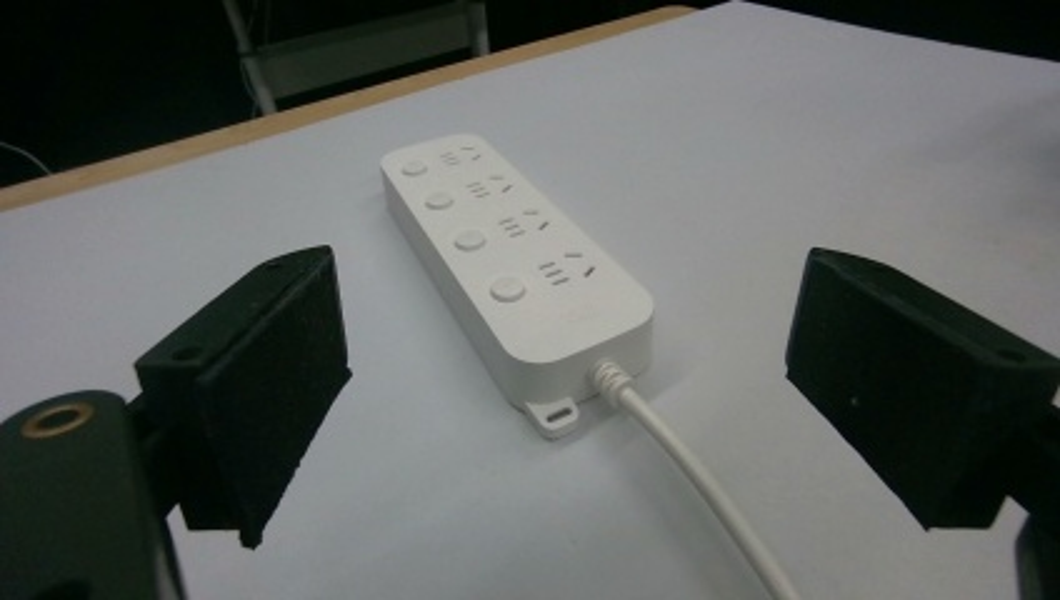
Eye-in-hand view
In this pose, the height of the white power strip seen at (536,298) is 0.03 metres.
